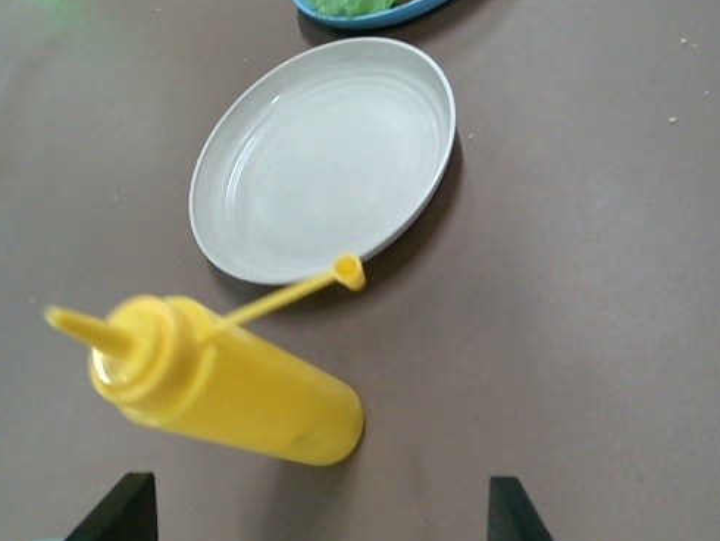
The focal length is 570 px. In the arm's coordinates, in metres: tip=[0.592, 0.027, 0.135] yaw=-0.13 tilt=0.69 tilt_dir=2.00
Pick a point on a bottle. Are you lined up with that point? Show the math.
Bottle: pixel (229, 387)
Where the gripper would land if it went straight down: (453, 515)
Gap right in the picture ≈ -0.046 m
Gap up in the picture ≈ 0.038 m
Picture right, in the arm's axes = (cos(yaw), sin(yaw)) = (cos(-0.13), sin(-0.13)) = (0.992, -0.130)
Picture up, in the arm's axes = (-sin(yaw), cos(yaw)) = (0.130, 0.992)
Move = gap right × picture right + gap up × picture up = -0.046 × (0.992, -0.130) + 0.038 × (0.130, 0.992) = (-0.041, 0.044) m
Target = tip + move = (0.592, 0.027) + (-0.041, 0.044) = (0.551, 0.071) m
Length of the move = √((-0.041)² + 0.044²) = 0.060 m
Lined up (within 0.02 m)? 0.060 ≥ 0.02, so no
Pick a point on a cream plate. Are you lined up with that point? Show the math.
Cream plate: pixel (328, 159)
Where the gripper would land if it went straight down: (453, 515)
Gap right in the picture ≈ -0.070 m
Gap up in the picture ≈ 0.236 m
Picture right, in the arm's axes = (cos(yaw), sin(yaw)) = (cos(-0.13), sin(-0.13)) = (0.992, -0.130)
Picture up, in the arm's axes = (-sin(yaw), cos(yaw)) = (0.130, 0.992)
Move = gap right × picture right + gap up × picture up = -0.070 × (0.992, -0.130) + 0.236 × (0.130, 0.992) = (-0.039, 0.243) m
Target = tip + move = (0.592, 0.027) + (-0.039, 0.243) = (0.553, 0.270) m
Length of the move = √((-0.039)² + 0.243²) = 0.246 m
Lined up (within 0.02 m)? 0.246 ≥ 0.02, so no
